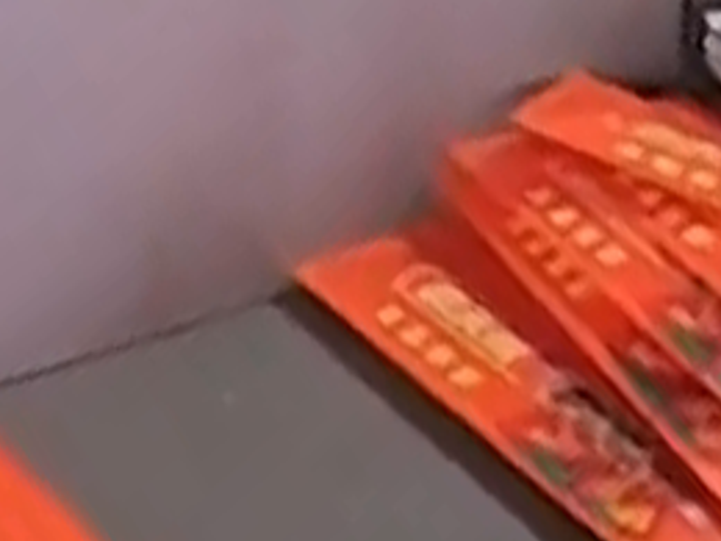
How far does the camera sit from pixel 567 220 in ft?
2.710

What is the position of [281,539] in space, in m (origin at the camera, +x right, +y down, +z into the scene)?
(-0.029, 0.097, 0.725)

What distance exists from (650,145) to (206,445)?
0.226m

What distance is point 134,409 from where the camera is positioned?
772mm

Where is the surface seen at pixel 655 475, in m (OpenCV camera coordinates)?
(0.109, 0.076, 0.736)

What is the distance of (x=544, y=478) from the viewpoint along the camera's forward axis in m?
0.740

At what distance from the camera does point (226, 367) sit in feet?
2.642

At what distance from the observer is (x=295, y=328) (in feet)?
2.714

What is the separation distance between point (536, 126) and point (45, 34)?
0.226 meters

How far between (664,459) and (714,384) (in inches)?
1.35

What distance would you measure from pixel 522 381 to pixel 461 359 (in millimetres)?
31

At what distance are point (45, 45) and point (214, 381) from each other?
0.150 m

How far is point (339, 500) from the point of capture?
29.27 inches

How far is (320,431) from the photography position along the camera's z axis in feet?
2.522

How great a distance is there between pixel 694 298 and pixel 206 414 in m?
0.195

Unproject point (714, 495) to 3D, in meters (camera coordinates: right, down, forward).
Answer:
(0.128, 0.081, 0.718)

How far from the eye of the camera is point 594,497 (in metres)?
0.732

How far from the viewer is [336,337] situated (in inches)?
32.33
